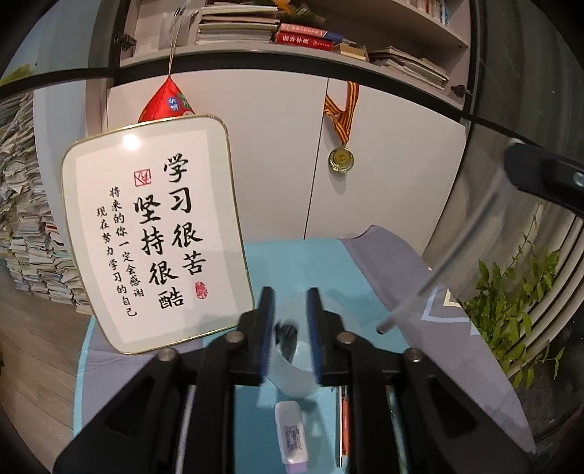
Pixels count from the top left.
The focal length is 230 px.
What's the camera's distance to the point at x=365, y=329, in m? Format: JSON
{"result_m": 0.269}

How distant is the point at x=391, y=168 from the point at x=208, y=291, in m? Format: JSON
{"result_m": 0.570}

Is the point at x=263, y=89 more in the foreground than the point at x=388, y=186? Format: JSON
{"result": true}

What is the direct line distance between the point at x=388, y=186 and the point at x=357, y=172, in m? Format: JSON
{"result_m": 0.124}

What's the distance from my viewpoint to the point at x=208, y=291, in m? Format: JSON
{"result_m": 0.230}

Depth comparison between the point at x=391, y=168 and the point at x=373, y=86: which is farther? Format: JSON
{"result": "point at x=391, y=168"}

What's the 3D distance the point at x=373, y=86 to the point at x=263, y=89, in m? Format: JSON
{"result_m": 0.274}

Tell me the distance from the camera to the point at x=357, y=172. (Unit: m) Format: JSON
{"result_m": 0.563}

